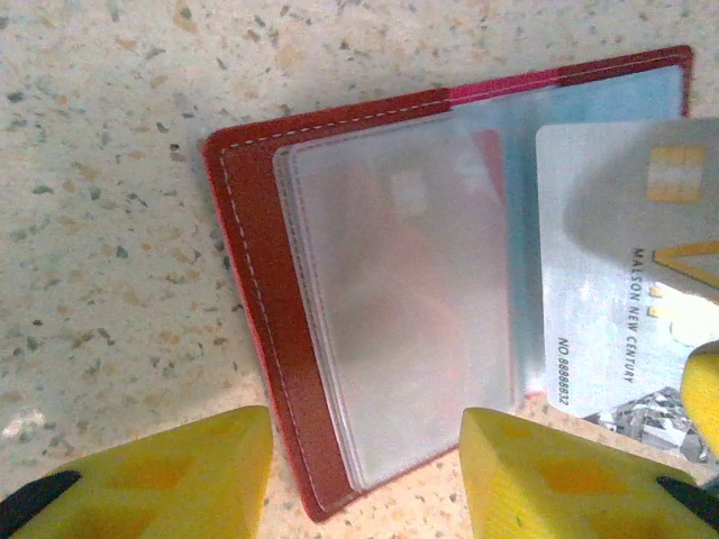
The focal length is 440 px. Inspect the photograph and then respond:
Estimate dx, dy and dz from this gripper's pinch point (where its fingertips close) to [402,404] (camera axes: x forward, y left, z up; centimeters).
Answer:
(2.4, -1.0, -0.2)

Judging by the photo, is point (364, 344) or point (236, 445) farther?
point (364, 344)

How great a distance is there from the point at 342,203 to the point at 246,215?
21 millimetres

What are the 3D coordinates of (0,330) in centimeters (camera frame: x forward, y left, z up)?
(8.2, 6.8, -1.2)

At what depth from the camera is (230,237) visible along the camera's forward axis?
0.090m

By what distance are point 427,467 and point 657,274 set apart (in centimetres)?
8.9

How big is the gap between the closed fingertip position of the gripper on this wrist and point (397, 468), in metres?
0.040

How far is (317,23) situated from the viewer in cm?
9.3

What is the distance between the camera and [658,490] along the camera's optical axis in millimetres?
59

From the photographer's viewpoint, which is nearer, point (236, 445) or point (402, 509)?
point (236, 445)

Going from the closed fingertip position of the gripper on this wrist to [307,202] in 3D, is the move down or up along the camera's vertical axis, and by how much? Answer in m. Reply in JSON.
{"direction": "up", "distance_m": 0.049}

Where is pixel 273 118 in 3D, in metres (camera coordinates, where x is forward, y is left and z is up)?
(0.094, 0.018, 0.032)

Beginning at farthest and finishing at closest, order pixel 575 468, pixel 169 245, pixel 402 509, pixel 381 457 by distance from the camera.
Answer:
pixel 402 509 > pixel 381 457 > pixel 169 245 > pixel 575 468

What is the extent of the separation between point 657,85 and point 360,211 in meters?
0.108

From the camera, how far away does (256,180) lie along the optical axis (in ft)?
0.294

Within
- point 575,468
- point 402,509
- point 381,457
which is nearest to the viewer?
point 575,468

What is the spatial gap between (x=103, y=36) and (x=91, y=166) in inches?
0.91

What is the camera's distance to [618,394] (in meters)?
0.115

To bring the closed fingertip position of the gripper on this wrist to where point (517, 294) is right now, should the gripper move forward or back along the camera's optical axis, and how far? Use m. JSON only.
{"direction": "forward", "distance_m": 0.032}

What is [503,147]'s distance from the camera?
0.113 meters

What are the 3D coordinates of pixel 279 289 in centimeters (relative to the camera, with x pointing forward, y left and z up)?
(9.7, 1.8, -0.4)

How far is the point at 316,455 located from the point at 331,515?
0.022 meters

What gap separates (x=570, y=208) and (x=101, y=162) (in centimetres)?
10.5

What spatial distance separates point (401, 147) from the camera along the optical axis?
10.1cm

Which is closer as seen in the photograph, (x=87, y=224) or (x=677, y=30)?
(x=87, y=224)

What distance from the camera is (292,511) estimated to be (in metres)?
0.122

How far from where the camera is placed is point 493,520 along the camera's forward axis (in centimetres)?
7.2
